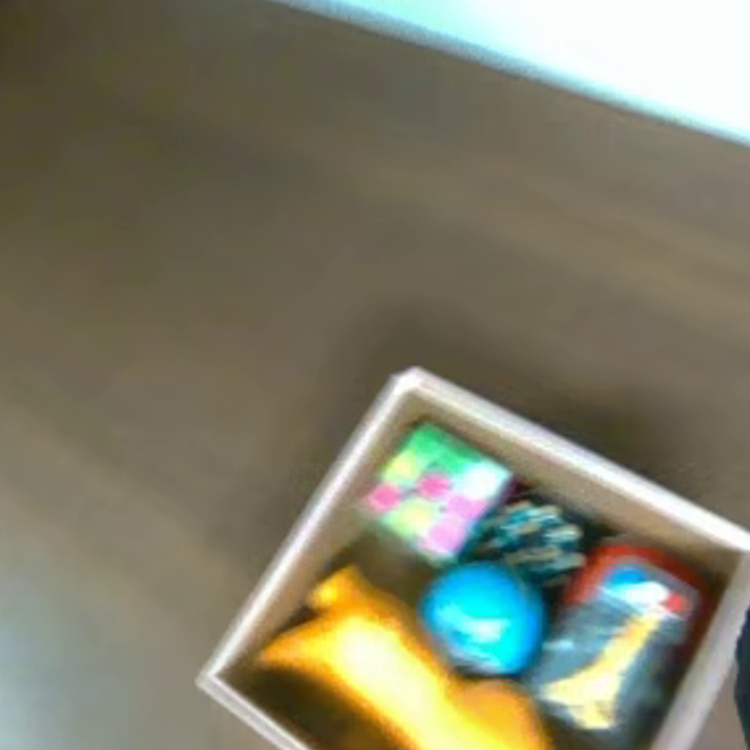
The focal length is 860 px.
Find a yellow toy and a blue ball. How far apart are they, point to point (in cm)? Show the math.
Yellow toy: at (409, 675), depth ≈ 41.1 cm
Blue ball: at (480, 619), depth ≈ 42.5 cm
Difference across the image ≈ 4.4 cm
Depth difference = 42.5 - 41.1 = 1.4 cm
Total distance = √(difference across the image² + depth difference²) = √(4.4² + 1.4²) = 4.6 cm
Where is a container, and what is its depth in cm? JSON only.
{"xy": [314, 527], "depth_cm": 42.6}
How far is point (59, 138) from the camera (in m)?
0.748
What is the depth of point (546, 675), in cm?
40.4
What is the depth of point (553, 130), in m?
0.624
